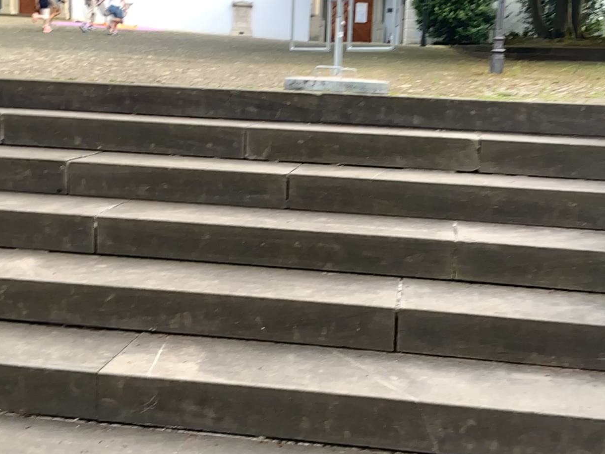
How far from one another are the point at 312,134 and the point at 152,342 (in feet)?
4.65

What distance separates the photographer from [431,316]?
2.45 metres

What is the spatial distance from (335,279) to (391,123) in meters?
1.08

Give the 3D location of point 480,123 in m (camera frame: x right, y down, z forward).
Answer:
(0.78, -0.45, 3.43)

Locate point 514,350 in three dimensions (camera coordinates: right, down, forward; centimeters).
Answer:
(62, 36, 233)

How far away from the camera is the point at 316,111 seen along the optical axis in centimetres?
365

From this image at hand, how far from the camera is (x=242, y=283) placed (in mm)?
2697

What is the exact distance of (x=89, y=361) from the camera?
232 centimetres

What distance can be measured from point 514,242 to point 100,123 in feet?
6.37

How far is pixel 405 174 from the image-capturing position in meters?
3.23

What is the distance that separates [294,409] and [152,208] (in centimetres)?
111

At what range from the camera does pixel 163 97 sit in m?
3.84

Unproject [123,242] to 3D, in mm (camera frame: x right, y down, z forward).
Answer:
(-650, 53, 2906)

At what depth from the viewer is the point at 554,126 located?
3368 millimetres

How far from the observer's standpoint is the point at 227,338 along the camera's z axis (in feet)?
8.06

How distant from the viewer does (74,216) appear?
2.93m

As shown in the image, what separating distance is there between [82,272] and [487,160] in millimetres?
1667
